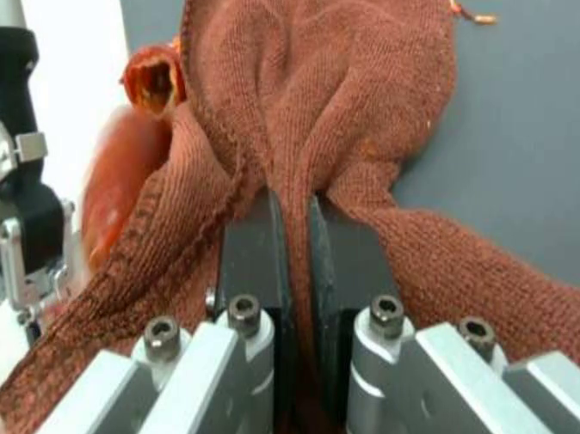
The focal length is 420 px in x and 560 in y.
**How far apart, point to point, are the point at (285, 143) and the brown towel at (323, 69) (centimeters)?**
3.1cm.

**Camera distance of the brown towel at (323, 69) (centimeters)?**
15.3cm.

**the depth at the point at (355, 88) (centimeters)?**
14.5cm.

**what depth is the point at (344, 400) at
[centimeters]**
9.9cm.

**Camera-to-point at (404, 39) range (centimeters)?**
15.7cm.

